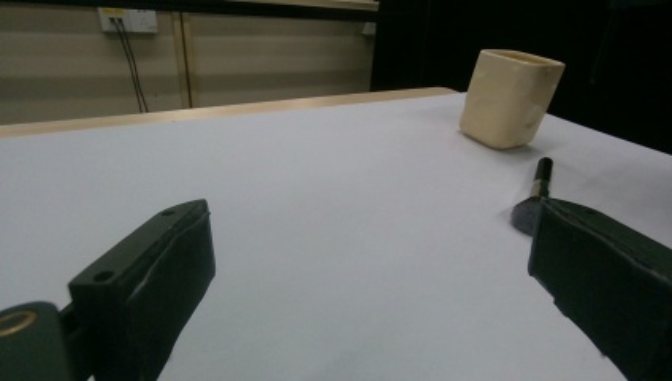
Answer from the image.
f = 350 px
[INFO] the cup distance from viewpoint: 40.3 cm
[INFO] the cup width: 10.0 cm
